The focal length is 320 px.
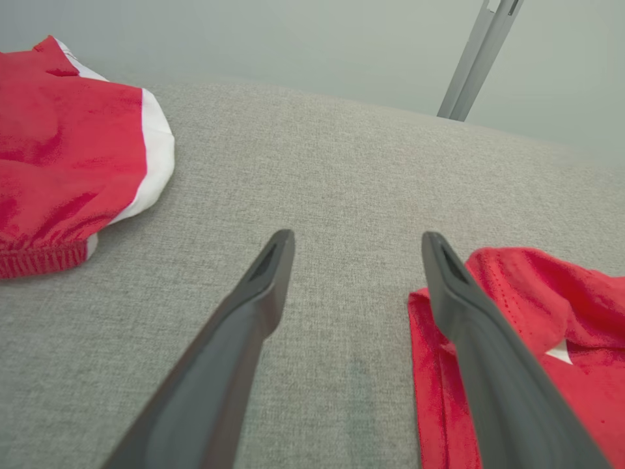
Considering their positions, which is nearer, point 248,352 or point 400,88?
point 248,352

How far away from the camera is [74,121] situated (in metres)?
0.203

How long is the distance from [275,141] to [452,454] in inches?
9.05

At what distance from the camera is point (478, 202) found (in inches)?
9.55

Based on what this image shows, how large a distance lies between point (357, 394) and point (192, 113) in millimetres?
251

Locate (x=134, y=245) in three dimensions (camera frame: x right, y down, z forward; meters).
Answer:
(-0.093, 0.006, 0.175)

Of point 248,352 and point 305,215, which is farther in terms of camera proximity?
point 305,215

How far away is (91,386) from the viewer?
132 millimetres

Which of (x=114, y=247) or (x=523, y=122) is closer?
(x=114, y=247)

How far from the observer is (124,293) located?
0.516ft

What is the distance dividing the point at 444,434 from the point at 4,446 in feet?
0.546

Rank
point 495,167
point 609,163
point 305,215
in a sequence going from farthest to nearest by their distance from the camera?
point 609,163 > point 495,167 > point 305,215

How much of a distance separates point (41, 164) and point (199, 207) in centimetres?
8.1

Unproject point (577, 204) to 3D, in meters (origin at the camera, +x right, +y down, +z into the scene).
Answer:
(0.244, -0.028, 0.267)

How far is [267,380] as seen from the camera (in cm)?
14.0

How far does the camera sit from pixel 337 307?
0.165m

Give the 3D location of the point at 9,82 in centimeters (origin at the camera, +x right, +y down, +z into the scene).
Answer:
(-17.3, -8.7, 18.6)

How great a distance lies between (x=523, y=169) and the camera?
297 millimetres

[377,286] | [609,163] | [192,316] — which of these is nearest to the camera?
[192,316]

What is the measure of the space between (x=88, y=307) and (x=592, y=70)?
2.932ft

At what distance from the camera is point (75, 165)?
0.185 meters

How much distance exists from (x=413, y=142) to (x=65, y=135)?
0.876ft

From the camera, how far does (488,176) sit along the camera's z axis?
274 millimetres
